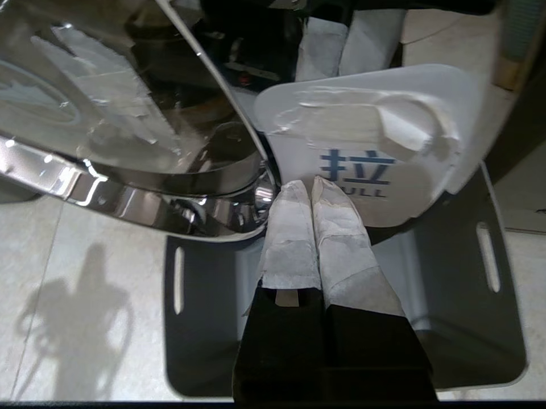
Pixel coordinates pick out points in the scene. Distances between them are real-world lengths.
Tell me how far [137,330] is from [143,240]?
17.7 centimetres

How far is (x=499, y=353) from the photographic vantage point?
0.375m

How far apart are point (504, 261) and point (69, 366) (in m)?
0.750

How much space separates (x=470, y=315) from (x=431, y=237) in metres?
0.151

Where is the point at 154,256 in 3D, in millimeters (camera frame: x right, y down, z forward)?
(-239, 106, 743)

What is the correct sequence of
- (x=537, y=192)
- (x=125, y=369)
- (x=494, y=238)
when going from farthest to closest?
1. (x=125, y=369)
2. (x=537, y=192)
3. (x=494, y=238)

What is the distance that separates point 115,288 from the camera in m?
0.733

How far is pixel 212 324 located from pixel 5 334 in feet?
1.661

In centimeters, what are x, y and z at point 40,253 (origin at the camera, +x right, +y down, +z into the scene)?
(-49.6, 10.4, 78.4)

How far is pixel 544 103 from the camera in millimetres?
331

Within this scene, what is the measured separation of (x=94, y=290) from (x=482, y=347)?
68.3cm

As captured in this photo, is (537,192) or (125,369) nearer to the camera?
(537,192)

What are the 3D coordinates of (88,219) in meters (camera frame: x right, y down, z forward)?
(-0.398, 0.033, 0.793)

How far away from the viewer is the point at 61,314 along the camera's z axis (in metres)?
0.734

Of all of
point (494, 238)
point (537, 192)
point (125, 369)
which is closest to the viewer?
point (494, 238)

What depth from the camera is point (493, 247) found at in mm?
389

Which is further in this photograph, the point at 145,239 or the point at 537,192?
the point at 145,239

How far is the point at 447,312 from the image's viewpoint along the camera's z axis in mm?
520

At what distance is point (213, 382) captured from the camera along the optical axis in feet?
1.388

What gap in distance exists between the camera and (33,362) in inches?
28.07

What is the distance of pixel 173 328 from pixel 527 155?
45.2 centimetres

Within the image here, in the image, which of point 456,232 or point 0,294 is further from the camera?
point 0,294

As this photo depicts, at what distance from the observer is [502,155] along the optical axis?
431mm
